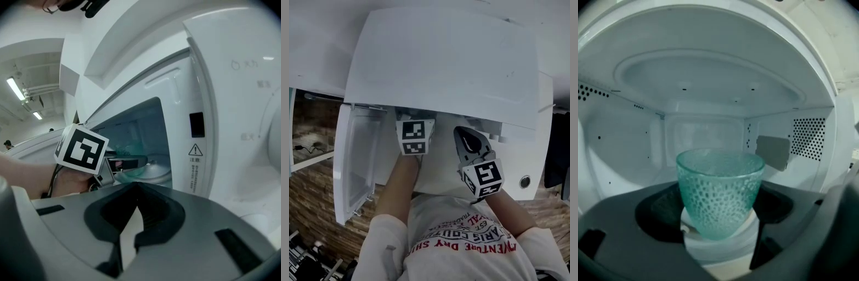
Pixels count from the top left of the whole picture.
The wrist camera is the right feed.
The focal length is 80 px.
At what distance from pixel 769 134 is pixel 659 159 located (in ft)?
1.027

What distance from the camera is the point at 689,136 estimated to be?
0.261 m

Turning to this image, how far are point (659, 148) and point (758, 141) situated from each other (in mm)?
291

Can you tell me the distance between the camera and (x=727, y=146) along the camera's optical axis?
0.948 feet

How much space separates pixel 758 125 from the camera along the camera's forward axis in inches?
8.79

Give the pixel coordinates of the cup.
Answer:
[719,192]

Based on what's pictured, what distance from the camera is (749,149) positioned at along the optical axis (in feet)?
0.853

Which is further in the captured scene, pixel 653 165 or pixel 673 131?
pixel 673 131

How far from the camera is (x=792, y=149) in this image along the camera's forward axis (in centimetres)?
12.2

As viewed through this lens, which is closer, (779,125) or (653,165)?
(779,125)

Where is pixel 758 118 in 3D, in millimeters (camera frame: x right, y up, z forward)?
(116, 63, 220)

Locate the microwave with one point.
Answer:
(626, 143)

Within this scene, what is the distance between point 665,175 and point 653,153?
7.4 centimetres

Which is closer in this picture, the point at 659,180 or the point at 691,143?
the point at 659,180

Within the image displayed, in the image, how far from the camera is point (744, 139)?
0.954 ft

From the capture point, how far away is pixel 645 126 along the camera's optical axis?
0.155m

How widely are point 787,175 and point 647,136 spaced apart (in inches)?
12.67

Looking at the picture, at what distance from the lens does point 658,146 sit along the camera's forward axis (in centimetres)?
21.3

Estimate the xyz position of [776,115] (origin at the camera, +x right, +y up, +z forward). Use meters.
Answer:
(0.130, 0.056, 0.160)
